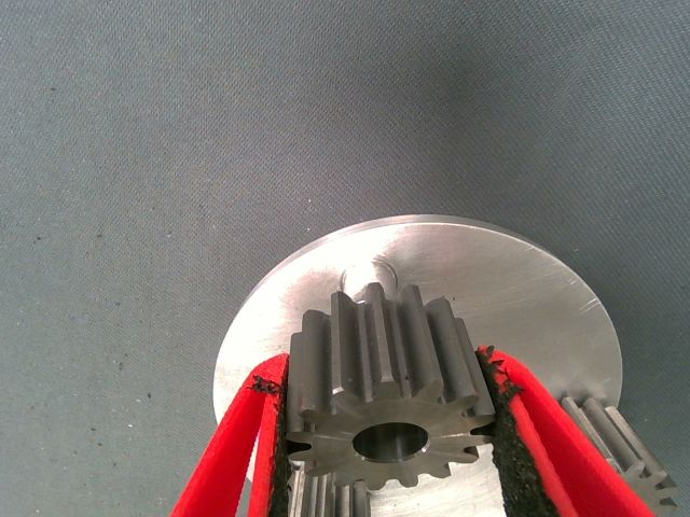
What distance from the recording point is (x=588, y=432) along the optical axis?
0.126 metres

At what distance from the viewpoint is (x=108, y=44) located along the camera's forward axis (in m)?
0.109

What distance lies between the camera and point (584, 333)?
0.416 ft

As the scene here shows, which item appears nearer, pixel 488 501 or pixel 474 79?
pixel 474 79

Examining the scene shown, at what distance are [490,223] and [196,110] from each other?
0.088 m

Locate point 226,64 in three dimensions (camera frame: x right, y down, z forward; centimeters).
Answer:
(-3.3, -5.1, 11.0)

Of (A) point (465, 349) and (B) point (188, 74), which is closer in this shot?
(A) point (465, 349)

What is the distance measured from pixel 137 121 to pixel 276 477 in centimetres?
10.1

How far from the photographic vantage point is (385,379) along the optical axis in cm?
7.3

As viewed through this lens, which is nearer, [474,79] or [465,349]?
[465,349]

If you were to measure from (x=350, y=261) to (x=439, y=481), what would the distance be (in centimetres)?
9.6

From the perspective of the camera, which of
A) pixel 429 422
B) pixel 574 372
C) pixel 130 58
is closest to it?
pixel 429 422

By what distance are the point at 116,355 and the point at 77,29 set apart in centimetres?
10.3

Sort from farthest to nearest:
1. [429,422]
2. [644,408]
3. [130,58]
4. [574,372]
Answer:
[644,408]
[574,372]
[130,58]
[429,422]

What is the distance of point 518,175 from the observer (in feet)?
0.397

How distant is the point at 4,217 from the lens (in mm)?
128

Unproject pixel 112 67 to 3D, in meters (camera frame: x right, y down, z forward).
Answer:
(-0.064, -0.050, 0.111)

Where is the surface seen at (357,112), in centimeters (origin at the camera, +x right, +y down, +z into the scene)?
(0.2, -3.9, 11.4)

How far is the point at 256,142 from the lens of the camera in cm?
11.8

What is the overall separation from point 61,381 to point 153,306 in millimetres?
52

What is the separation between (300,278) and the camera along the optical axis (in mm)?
118

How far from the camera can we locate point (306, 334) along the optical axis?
0.088 metres

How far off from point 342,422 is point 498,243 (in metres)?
0.065
